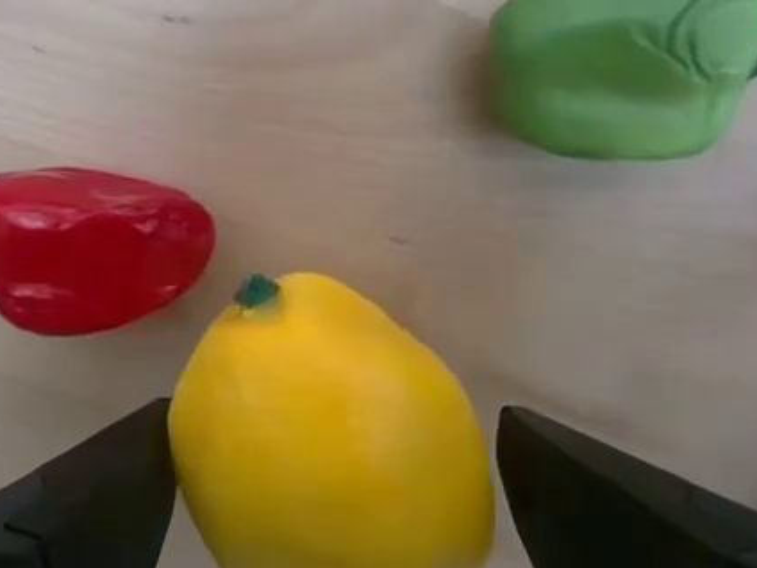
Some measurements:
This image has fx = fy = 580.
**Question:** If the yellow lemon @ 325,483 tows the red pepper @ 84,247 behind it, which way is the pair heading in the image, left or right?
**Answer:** Right.

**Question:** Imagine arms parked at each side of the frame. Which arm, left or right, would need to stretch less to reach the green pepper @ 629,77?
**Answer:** Right.

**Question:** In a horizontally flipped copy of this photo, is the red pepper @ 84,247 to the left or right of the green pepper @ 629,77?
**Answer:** Right.

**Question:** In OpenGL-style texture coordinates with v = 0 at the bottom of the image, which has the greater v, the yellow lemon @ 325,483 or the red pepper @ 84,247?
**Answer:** The red pepper.

